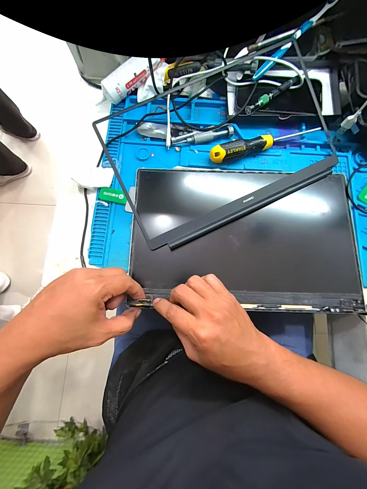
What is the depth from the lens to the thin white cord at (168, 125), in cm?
34.3
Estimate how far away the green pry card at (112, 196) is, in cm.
33.1
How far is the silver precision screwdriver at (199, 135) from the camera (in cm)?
34.3
